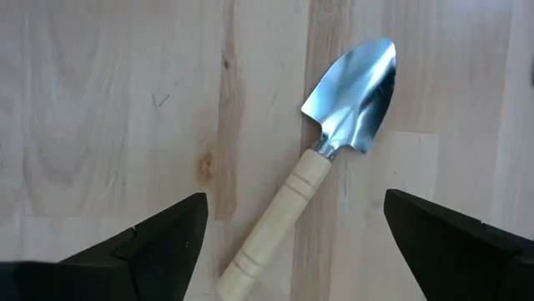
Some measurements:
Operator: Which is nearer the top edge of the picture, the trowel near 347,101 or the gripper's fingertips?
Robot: the trowel near 347,101
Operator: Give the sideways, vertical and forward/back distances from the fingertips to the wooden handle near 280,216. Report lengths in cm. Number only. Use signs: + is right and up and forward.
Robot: (-0.4, -2.4, +2.6)
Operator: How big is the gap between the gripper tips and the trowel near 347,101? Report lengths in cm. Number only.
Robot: 7.2
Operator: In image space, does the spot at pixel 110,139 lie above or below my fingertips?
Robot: above
